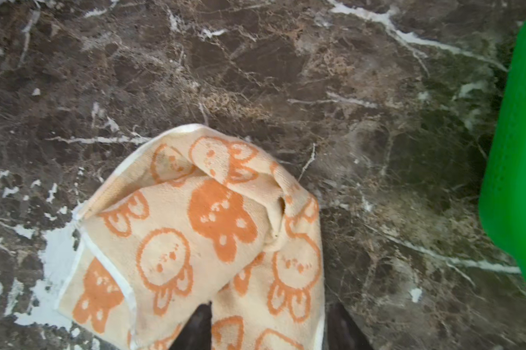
If you stood in front of the camera looking at it, would the green basket at (511,194) be on your left?
yes

If you swept your gaze across the photo from one side edge to the other, which edge, right or left, should you start from to reach the green basket at (511,194) as early as possible?
right

